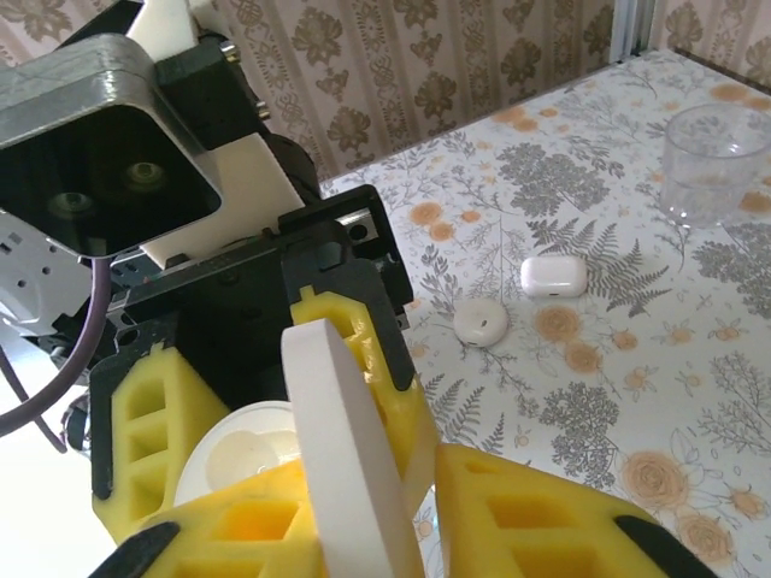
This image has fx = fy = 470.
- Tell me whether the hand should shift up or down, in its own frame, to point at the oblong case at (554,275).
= down
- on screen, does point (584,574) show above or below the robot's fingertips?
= below
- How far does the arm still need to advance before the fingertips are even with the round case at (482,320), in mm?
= 303
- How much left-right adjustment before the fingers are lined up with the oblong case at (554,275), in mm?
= 156 right
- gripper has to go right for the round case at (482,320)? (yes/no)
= yes
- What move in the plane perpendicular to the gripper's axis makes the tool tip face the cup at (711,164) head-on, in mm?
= 273 right, 1 up
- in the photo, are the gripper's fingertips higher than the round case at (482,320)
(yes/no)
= no
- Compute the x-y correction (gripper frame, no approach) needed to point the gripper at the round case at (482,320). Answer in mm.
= 85 right, 134 down
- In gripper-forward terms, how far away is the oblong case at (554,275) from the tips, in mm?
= 331
